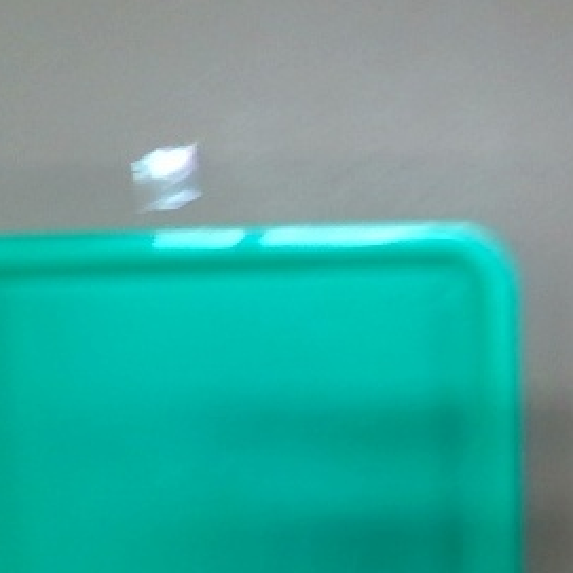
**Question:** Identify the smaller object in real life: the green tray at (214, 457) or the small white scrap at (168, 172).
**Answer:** The small white scrap

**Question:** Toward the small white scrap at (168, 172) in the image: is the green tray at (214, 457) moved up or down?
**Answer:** Up

